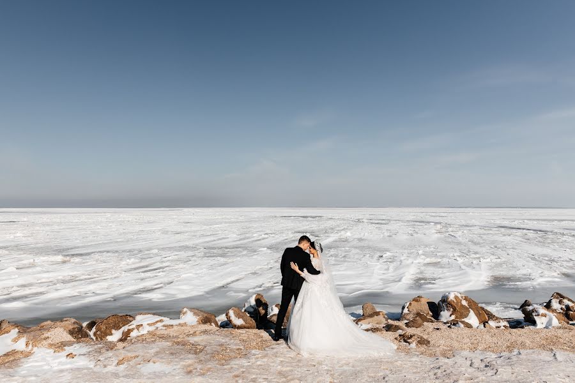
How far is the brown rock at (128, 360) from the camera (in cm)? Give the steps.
Endpoints: (115, 364), (138, 355)
Actual span ≈ 32.3 cm
Span in the image = √((138 - 115)² + (364 - 355)²) = 25 px
Focal length ≈ 360 px
Depth = focal length · actual span / span in the image = 360 · 32.3 / 25 = 465.1 cm
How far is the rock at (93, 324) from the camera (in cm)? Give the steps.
Endpoints: (88, 331), (101, 318)
Actual span ≈ 34.3 cm
Span in the image = √((101 - 88)² + (331 - 318)²) = 18 px
Depth = focal length · actual span / span in the image = 360 · 34.3 / 18 = 686.0 cm
